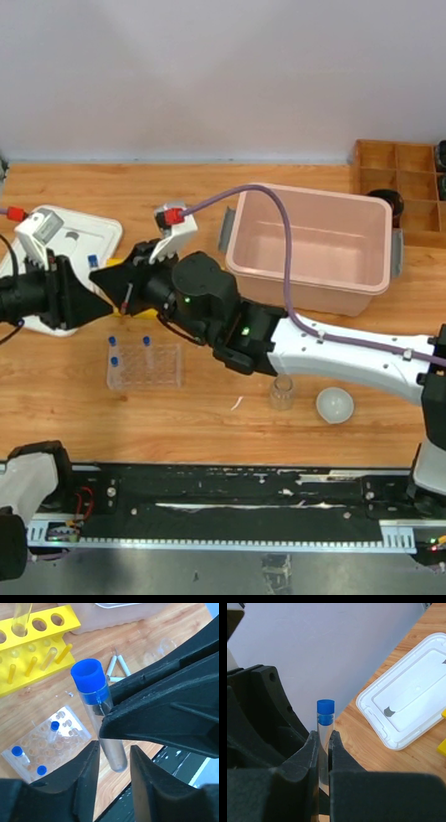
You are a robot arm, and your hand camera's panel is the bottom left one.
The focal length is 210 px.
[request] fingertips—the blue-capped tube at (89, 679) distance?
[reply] 7.8 cm from the fingertips.
